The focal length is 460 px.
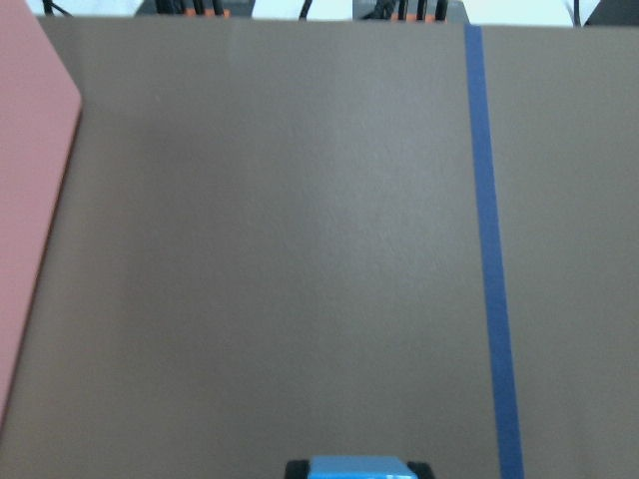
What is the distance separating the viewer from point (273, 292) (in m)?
0.237

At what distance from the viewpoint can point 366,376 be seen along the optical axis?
22.3 centimetres

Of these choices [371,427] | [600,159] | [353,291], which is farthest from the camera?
[600,159]

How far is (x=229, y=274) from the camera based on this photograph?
0.239 metres

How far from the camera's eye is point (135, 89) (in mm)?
278

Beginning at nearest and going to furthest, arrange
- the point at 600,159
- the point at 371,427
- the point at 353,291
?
1. the point at 371,427
2. the point at 353,291
3. the point at 600,159

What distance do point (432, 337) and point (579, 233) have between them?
10.1cm

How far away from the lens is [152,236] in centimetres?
24.6

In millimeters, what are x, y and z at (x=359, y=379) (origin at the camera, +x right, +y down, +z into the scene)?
(19, 68, 223)

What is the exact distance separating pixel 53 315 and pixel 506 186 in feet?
0.812

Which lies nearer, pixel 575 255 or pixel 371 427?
pixel 371 427

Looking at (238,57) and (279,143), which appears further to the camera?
(238,57)

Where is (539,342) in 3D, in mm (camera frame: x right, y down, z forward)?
(109, 52, 229)

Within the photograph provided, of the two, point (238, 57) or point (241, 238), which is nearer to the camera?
point (241, 238)

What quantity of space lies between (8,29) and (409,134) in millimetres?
201

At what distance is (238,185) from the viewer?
0.844ft

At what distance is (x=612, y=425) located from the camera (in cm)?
21.7

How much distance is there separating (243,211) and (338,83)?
100 millimetres

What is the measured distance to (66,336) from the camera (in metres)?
0.224

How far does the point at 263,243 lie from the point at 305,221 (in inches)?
1.02

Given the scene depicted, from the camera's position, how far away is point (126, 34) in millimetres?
292

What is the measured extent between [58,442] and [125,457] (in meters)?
0.031

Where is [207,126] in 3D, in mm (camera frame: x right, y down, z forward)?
(-66, -65, 270)
